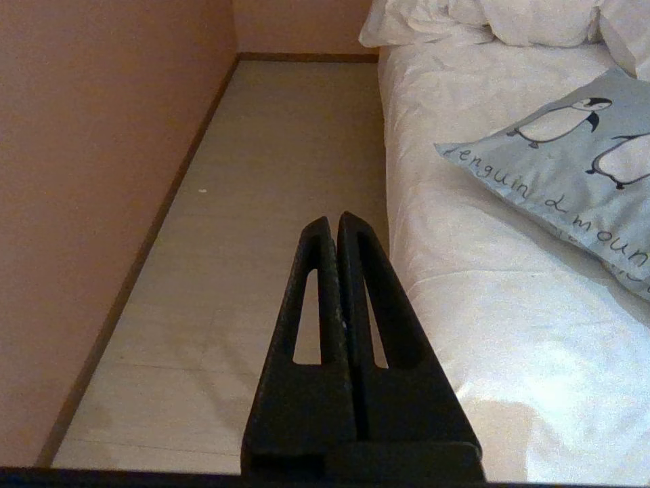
How far away does the point at column 264, row 221 sit from the point where this was shot? No need to be exact. Say it as you would aloud.
one hundred forty-five centimetres
Straight-line distance, the point at column 160, row 361 to the point at column 309, row 112? No need to be exact. Say it as you would aloud.
one hundred twenty-six centimetres
Where along the depth axis is the point at column 309, row 112, counting from the camera? No need to be exact. Say it as you would aloud.
one hundred ninety-four centimetres
The point at column 254, row 116 closer than the point at column 127, row 30?
no
What's the range from the camera to the point at column 160, row 361? No need to be exact. Say it as you would aloud.
one hundred nine centimetres
From the viewpoint of this shot, is the point at column 642, row 88 under 40 centimetres away?
no
Please report the distance between the lens and the point at column 59, row 69. No need to be exact. Say it as you would aloud.
eighty-seven centimetres
